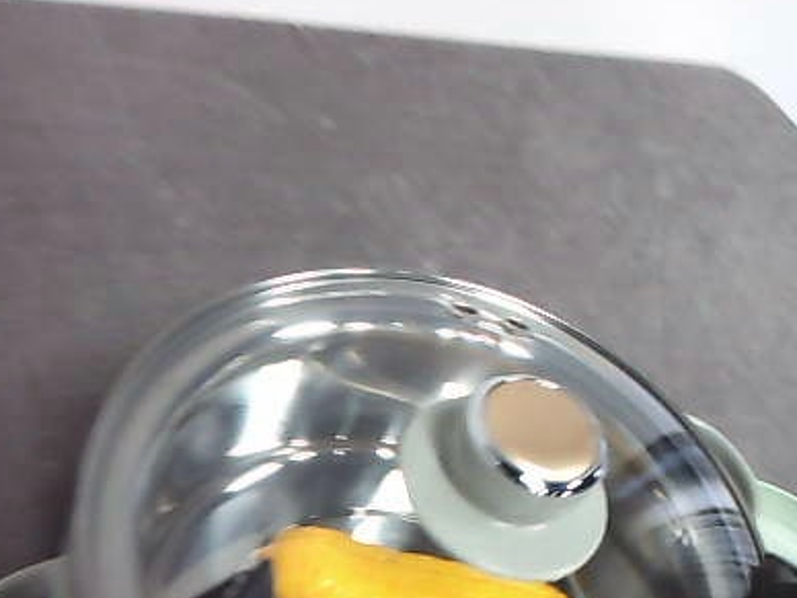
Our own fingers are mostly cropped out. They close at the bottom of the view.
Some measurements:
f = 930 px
Say whether the green knob @ [508, 473] is less than 3 inches from the pincer tips. True or false? false
